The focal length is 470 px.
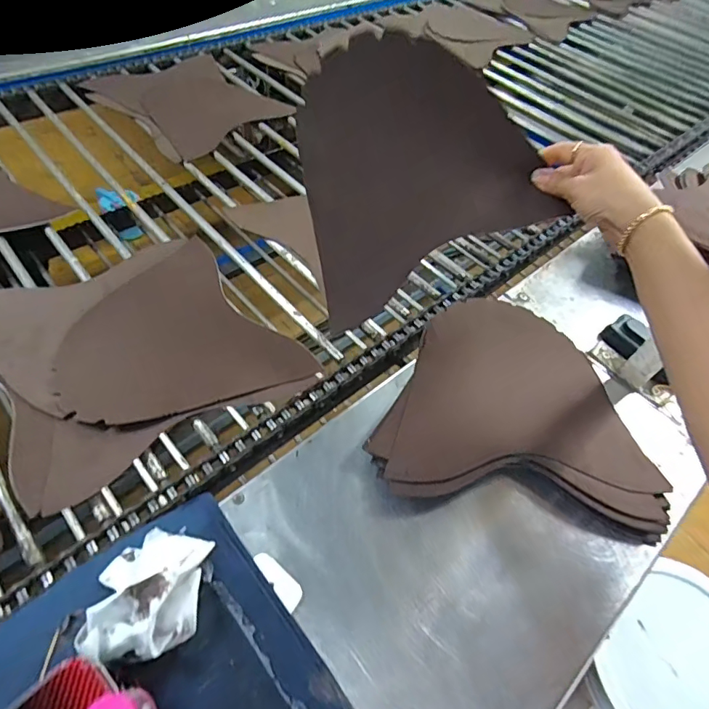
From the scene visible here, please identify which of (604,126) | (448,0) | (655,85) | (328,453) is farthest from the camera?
(448,0)

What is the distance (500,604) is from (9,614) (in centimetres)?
40.1

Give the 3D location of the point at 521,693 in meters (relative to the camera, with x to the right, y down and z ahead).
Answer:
(0.129, 0.262, 0.362)

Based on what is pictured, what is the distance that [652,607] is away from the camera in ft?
2.498

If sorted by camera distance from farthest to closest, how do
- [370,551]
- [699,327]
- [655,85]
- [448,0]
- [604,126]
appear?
[448,0] > [655,85] > [604,126] > [370,551] > [699,327]

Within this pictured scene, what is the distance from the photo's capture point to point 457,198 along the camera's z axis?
47.8 centimetres

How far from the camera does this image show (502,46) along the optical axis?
1172 millimetres

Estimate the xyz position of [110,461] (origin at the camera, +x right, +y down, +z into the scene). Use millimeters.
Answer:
(-231, 101, 444)

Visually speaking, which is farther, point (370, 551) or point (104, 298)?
point (104, 298)

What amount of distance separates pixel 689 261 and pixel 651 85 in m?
1.061

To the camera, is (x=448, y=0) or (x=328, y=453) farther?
(x=448, y=0)

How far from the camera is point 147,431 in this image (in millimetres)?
472

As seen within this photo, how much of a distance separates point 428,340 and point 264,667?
34.6cm

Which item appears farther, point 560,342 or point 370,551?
point 560,342

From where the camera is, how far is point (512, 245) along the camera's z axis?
703 millimetres

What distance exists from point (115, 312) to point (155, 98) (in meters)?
0.565

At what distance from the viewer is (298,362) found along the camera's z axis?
53.8cm

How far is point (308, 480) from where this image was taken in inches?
17.69

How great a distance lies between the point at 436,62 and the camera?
0.435m

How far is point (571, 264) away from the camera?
0.675 metres

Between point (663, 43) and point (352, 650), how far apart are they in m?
1.672

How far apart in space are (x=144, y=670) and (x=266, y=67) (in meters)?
1.077

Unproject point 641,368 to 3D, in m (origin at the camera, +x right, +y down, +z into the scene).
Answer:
(0.328, 0.016, 0.537)
